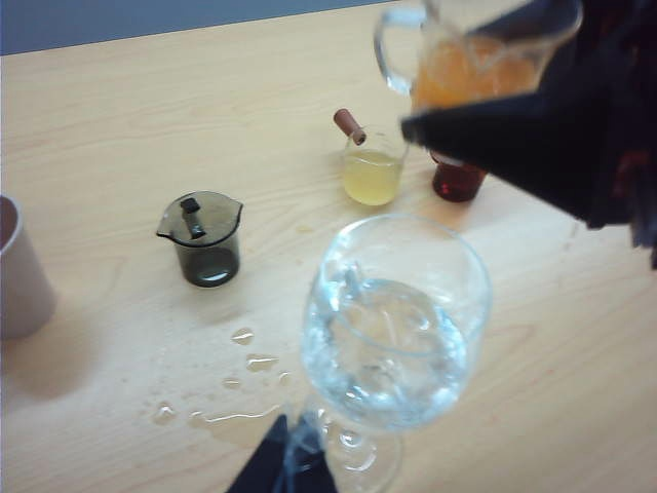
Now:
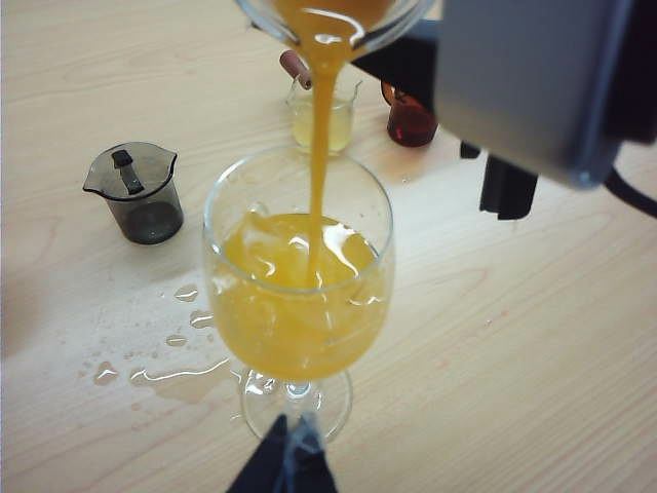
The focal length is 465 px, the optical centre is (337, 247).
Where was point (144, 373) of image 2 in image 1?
[201, 414]
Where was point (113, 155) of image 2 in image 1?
[182, 202]
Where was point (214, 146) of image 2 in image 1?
[267, 195]
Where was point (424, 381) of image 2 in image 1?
[474, 438]
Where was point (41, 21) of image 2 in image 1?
[108, 71]
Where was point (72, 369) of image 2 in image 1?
[132, 407]
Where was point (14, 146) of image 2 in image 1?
[82, 188]
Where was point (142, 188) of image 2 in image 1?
[203, 233]
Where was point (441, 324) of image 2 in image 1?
[489, 379]
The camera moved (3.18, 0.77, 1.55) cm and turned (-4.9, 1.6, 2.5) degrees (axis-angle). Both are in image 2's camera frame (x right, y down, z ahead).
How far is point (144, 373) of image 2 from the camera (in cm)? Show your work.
In image 1: (201, 414)
Lens distortion: small
Without the rotation = (201, 414) rotated by (4.9, -1.6, -2.5) degrees = (197, 377)
Disparity in x = 197 − 144 = 53 px
Pixels from centre = 197 − 337 = -140 px
Depth = (focal length × move right − pixels from centre × move ahead) ÷ disparity = (465 × 3.18 − (-140) × 1.55) ÷ 53 = (1478.7 − (-217)) ÷ 53 = 1695.7 ÷ 53 = 32.0 cm
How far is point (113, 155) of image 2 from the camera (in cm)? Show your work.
In image 1: (182, 202)
Lens distortion: small
Without the rotation = (182, 202) rotated by (4.9, -1.6, -2.5) degrees = (163, 168)
Disparity in x = 163 − 113 = 50 px
Pixels from centre = 163 − 337 = -174 px
Depth = (focal length × move right − pixels from centre × move ahead) ÷ disparity = (465 × 3.18 − (-174) × 1.55) ÷ 50 = (1478.7 − (-269.7)) ÷ 50 = 1748.4 ÷ 50 = 35.0 cm
